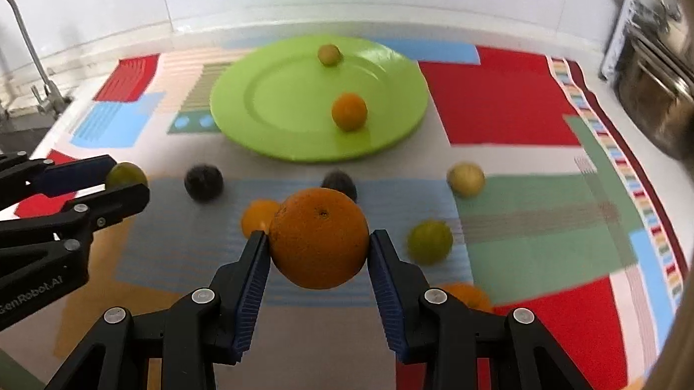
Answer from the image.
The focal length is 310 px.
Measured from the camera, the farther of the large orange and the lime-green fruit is the lime-green fruit.
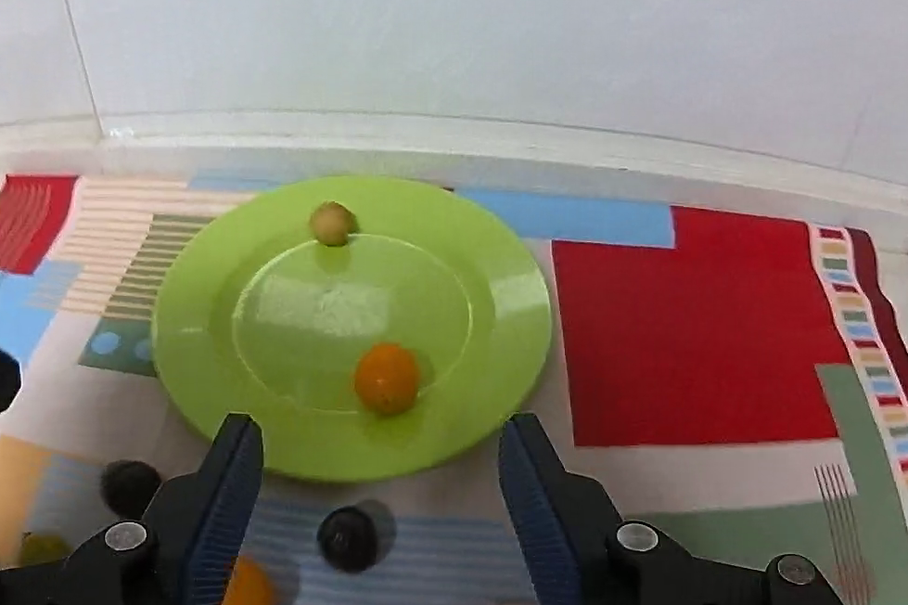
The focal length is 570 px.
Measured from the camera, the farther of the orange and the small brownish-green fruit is the small brownish-green fruit.
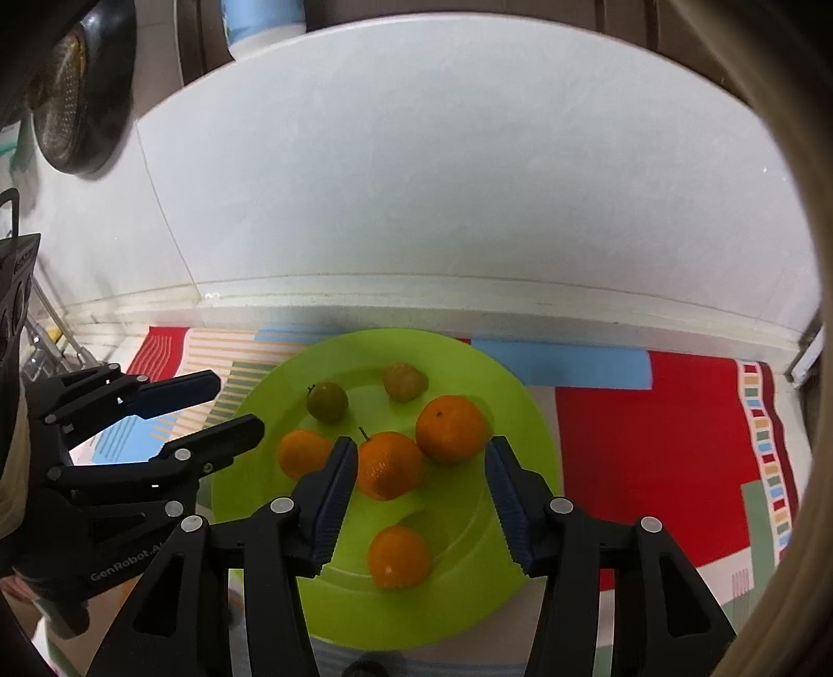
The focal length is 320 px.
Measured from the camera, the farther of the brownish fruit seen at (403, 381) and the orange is the brownish fruit.
